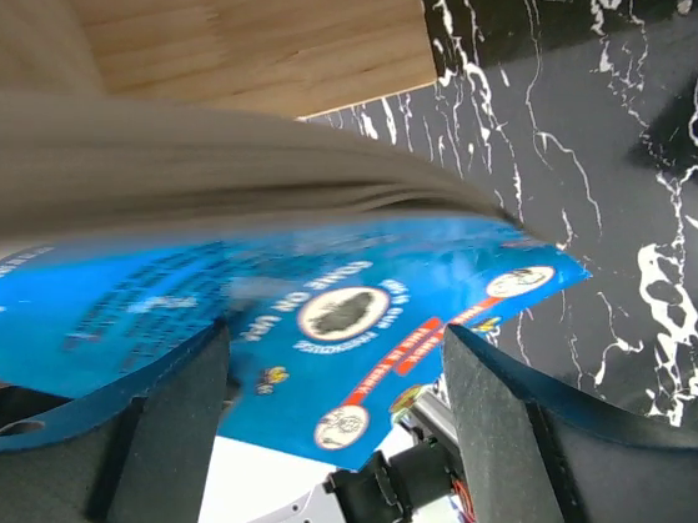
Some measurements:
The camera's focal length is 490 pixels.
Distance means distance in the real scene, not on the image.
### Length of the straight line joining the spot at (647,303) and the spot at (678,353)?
~1.0 in

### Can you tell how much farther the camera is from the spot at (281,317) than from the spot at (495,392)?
~1.9 in

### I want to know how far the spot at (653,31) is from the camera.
~7.0 in

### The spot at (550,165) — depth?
~9.9 in

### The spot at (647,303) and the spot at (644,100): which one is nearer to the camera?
the spot at (644,100)

